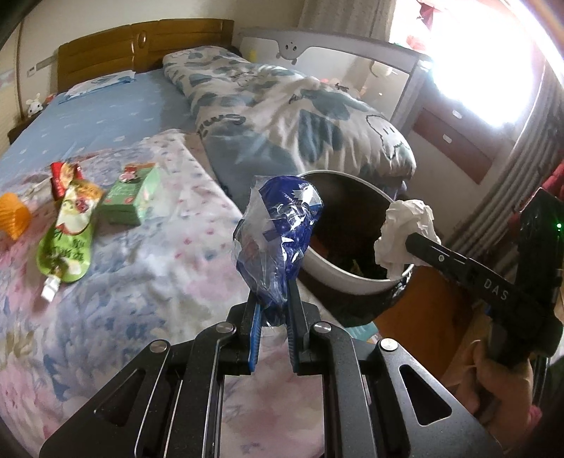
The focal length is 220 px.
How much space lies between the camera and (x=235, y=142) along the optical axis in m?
0.357

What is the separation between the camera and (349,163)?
41.0 cm

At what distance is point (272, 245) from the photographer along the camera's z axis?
10.8cm

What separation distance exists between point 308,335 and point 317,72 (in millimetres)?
1270

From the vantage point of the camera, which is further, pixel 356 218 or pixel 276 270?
pixel 356 218

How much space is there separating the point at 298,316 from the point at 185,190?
0.778 feet

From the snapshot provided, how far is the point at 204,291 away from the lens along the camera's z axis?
182 mm

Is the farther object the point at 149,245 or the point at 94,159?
the point at 94,159

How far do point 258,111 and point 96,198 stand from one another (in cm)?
36.5

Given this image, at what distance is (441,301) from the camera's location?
994mm

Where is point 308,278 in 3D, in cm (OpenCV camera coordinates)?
(3.9, 5.0, 22.3)

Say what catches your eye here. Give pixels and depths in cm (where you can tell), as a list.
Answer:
- green carton [129,200]: 19.8 cm
- orange paper cup [14,214]
- green spouted pouch [69,242]
- flowered blanket [140,282]: 17.3 cm
- round trash bin [352,285]: 20.6 cm
- crumpled blue plastic wrapper [278,232]: 11.5 cm

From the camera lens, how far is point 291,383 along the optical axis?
0.458 feet

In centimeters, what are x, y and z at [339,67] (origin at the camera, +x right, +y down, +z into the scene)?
(33.5, -80.7, 80.5)

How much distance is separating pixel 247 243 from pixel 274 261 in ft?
0.057

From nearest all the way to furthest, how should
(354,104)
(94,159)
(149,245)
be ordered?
(149,245)
(94,159)
(354,104)

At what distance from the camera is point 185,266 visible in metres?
0.194

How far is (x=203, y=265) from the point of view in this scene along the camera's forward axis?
0.654ft
